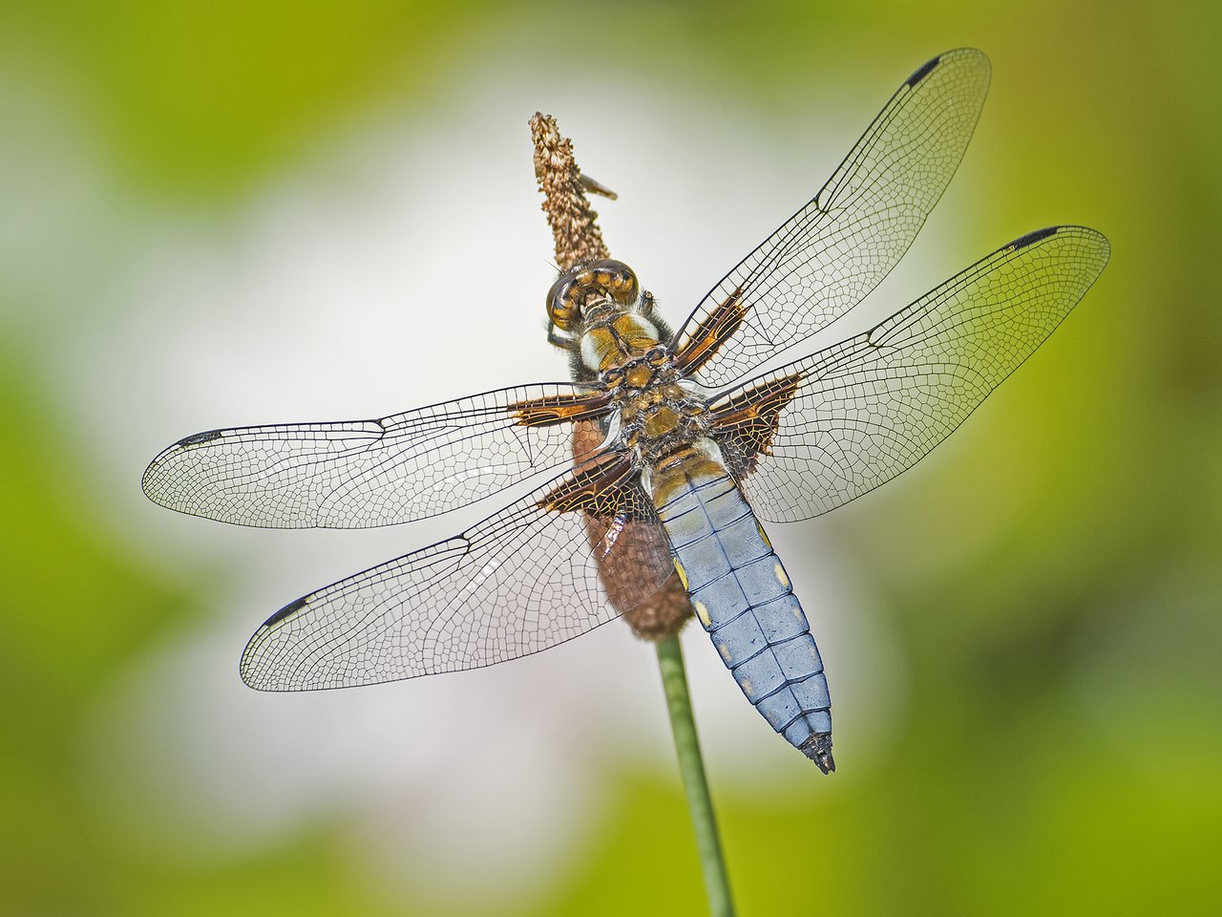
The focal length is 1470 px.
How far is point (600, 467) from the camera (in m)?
0.106
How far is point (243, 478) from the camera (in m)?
0.108
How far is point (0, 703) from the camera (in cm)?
14.3
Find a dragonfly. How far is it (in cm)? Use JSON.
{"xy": [657, 437], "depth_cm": 10.6}
